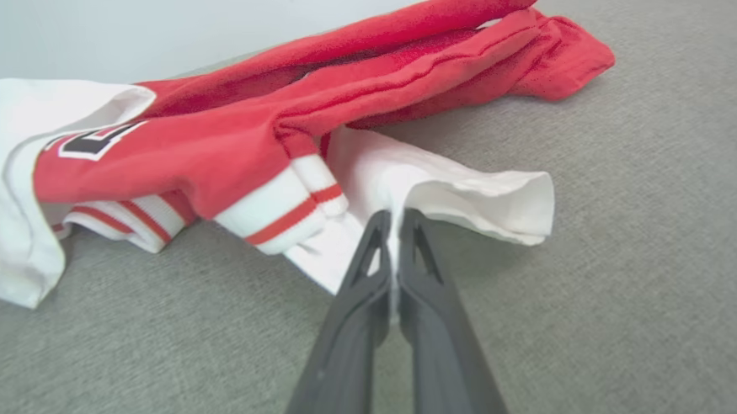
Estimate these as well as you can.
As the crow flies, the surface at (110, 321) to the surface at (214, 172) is 3.1 in.
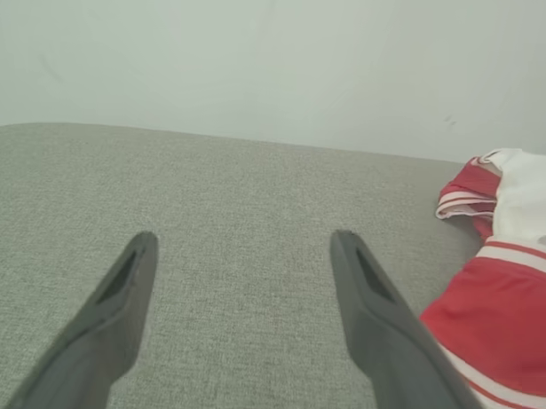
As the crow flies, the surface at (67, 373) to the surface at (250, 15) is 23.6 in.
